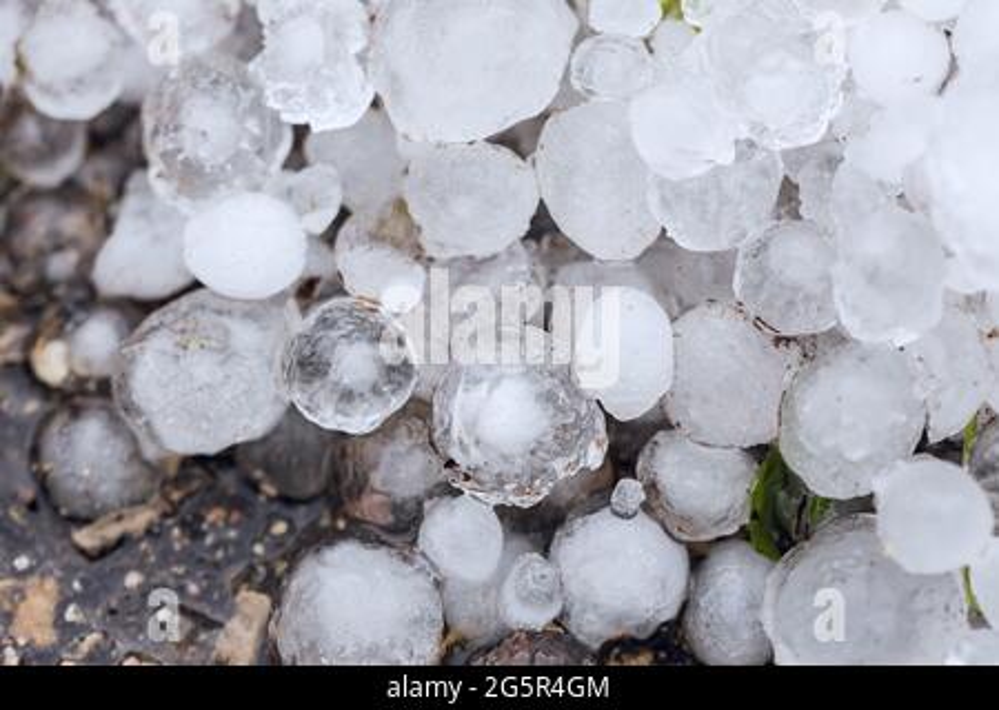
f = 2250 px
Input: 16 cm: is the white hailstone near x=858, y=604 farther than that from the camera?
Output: yes
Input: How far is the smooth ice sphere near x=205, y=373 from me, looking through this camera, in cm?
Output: 24.2
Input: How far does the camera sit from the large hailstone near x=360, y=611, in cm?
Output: 23.4
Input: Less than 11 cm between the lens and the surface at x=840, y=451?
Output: no
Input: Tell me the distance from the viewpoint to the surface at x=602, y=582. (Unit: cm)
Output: 23.6
